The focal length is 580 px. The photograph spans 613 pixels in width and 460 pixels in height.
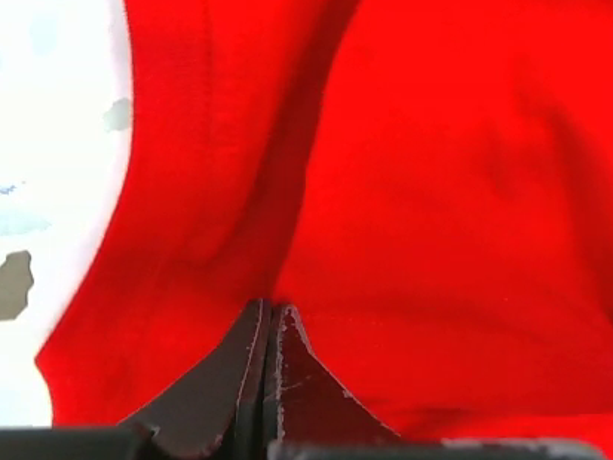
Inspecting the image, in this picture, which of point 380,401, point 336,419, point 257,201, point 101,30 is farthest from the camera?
point 380,401

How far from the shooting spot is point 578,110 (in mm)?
176

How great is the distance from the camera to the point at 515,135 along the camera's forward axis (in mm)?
177

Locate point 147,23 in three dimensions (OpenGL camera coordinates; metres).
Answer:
(-0.040, 0.053, -0.145)

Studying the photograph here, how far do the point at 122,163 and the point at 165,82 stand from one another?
0.087 feet

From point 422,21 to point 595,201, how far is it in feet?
0.271

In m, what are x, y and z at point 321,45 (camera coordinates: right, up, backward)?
(0.004, 0.051, -0.159)

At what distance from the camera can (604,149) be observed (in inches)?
7.11

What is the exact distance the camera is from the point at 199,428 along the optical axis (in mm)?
73

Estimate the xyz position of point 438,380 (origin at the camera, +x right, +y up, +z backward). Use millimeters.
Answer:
(45, -51, -198)

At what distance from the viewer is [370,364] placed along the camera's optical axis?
0.191m

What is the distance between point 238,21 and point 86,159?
5.6cm

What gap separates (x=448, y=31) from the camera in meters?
0.164

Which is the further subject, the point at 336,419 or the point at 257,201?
the point at 257,201

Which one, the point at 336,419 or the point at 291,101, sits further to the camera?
the point at 291,101

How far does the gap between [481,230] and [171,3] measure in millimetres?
114

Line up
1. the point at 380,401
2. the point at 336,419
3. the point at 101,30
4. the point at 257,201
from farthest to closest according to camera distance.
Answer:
1. the point at 380,401
2. the point at 257,201
3. the point at 101,30
4. the point at 336,419

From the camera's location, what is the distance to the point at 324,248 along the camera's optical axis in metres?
0.173

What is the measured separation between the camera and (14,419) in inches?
7.11

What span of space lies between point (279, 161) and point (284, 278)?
0.036m

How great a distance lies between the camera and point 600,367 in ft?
0.667

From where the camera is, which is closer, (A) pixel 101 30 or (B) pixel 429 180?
(A) pixel 101 30

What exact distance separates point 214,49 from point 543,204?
114mm
